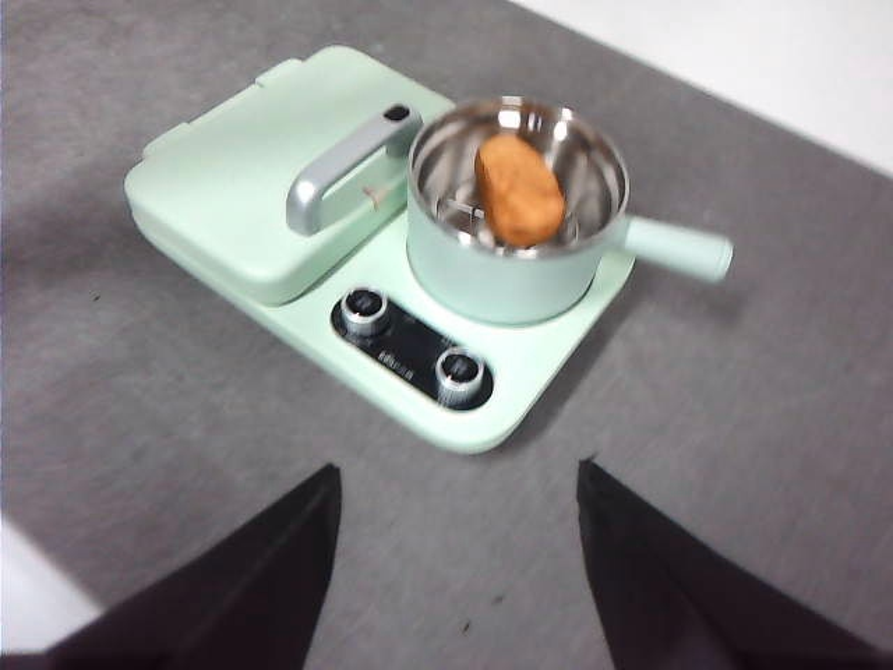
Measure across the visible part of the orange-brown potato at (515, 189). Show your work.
Actual size ≈ 5.6 cm
Opposite edges: (480, 199), (555, 179)
Apparent size = √((555 - 480)² + (199 - 179)²) = 78 px
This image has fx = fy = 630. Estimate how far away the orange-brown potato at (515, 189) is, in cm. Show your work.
Distance = focal length · actual size / apparent size = 630 · 5.6 / 78 = 45.2 cm
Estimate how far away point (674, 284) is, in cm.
57.7
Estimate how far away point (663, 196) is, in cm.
63.9
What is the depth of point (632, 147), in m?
0.676
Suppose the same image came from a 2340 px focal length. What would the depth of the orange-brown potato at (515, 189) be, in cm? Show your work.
Distance = focal length · actual size / apparent size = 2340 · 5.6 / 78 = 168.0 cm
